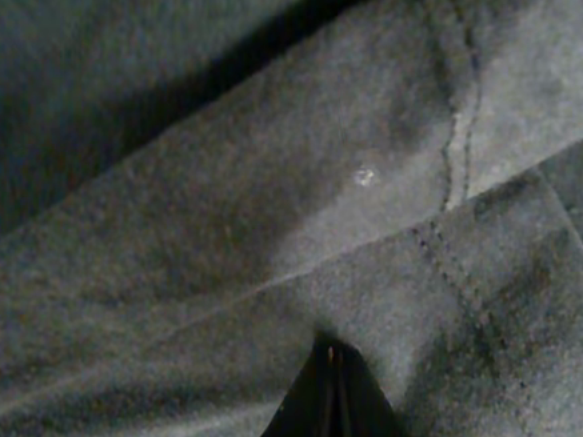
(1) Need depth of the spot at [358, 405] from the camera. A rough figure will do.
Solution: Maybe 66mm.
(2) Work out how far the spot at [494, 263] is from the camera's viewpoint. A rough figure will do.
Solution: Roughly 99mm from the viewpoint.
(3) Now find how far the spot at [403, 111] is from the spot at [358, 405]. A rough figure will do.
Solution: Estimated: 54mm.
